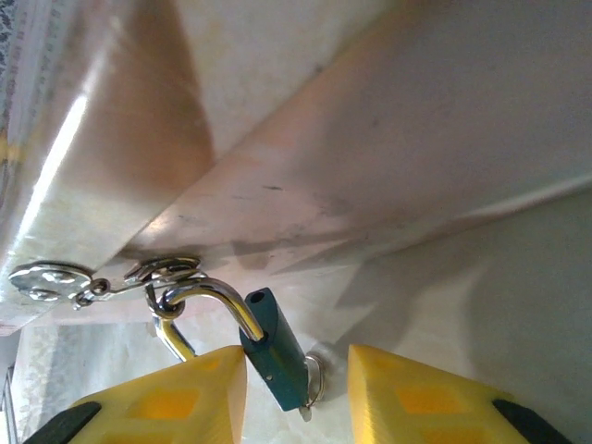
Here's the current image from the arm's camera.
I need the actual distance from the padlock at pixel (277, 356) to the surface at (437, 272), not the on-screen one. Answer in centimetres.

4.6

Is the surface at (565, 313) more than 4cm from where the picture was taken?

yes

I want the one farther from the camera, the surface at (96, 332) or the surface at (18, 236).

surface at (96, 332)

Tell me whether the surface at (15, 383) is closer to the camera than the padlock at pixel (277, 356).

no

